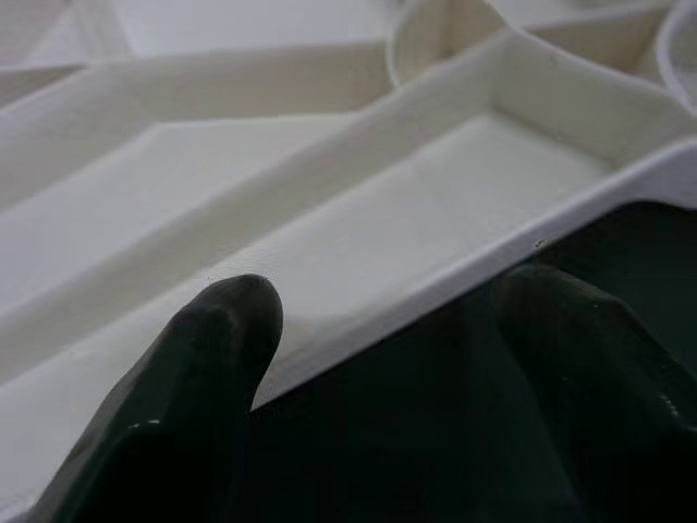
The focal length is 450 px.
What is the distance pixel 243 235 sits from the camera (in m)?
0.135

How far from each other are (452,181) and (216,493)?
0.102 m

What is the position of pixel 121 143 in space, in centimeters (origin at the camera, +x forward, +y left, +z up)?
(16.4, 8.5, 4.4)

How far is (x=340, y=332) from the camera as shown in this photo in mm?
111

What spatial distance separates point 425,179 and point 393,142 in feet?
0.050

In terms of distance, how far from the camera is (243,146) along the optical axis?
0.499 ft

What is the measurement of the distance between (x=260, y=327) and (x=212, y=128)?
102 mm

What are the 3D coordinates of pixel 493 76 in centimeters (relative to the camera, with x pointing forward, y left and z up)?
(13.2, -4.4, 5.6)

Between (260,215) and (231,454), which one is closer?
(231,454)

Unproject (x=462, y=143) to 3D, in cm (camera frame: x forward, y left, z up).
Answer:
(13.5, -3.5, 3.7)

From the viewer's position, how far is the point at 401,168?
13.6 centimetres

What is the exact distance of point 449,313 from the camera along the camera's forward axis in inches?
4.60

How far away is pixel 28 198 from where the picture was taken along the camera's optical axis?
6.36 inches

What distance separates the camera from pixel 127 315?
0.442ft

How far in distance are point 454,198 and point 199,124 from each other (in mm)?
97

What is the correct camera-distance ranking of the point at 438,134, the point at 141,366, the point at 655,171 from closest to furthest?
the point at 141,366
the point at 655,171
the point at 438,134

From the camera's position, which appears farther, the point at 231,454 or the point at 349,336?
the point at 349,336

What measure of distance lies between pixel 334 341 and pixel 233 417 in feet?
0.146

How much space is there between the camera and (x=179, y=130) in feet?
0.531

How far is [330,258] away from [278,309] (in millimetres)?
34

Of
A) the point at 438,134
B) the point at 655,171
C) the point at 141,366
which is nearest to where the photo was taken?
the point at 141,366

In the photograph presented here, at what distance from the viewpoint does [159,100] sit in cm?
16.2
